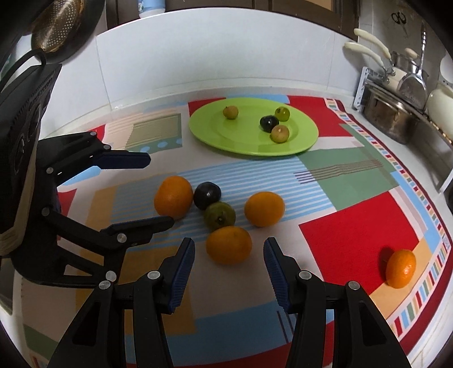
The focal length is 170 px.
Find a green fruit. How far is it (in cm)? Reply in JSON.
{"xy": [219, 215], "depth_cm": 14.1}
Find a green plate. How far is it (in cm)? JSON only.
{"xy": [243, 136], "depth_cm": 25.9}
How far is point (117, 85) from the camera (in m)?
0.27
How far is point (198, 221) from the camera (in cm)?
16.6
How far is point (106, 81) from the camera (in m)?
0.25
